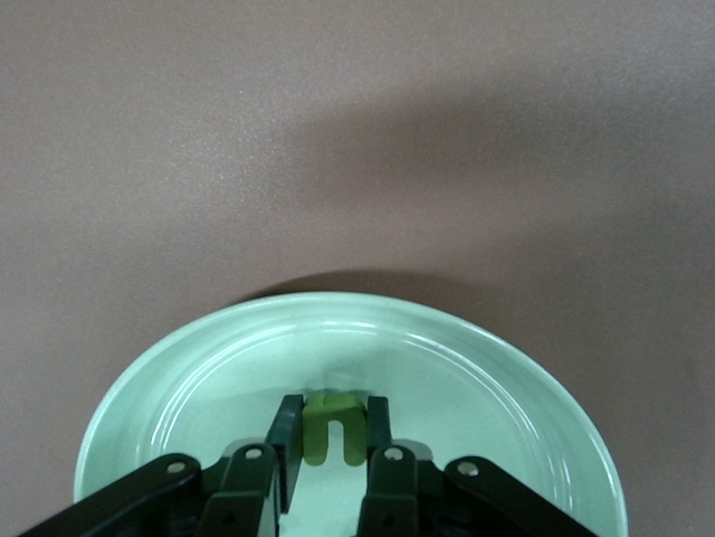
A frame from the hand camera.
**Find the depth of the plate seen at (201, 380). [centimetres] Reply in plain English.**
Relative to the camera, the plate seen at (201, 380) sits at a depth of 16.6 cm.

**The point at (201, 245) or the point at (282, 35), farther from camera? Reply in plain English.**
Ranking the point at (201, 245) and the point at (282, 35) by depth, the farther comes out as the point at (201, 245).

**What's the depth to the point at (628, 156) in centimetres? Reply in plain English.**
In camera coordinates, the point at (628, 156) has a depth of 13.9 cm.

**How far from the plate seen at (201, 380) is the point at (628, 156) in centimetres? Reply in plain English.**
In the real scene, the point at (628, 156) and the plate seen at (201, 380) are separated by 17.0 cm, point to point.

**From the camera, how far is the point at (465, 175) in centimetres? Reply in plain English.**
Measured from the camera, the point at (465, 175) is 14.5 cm away.

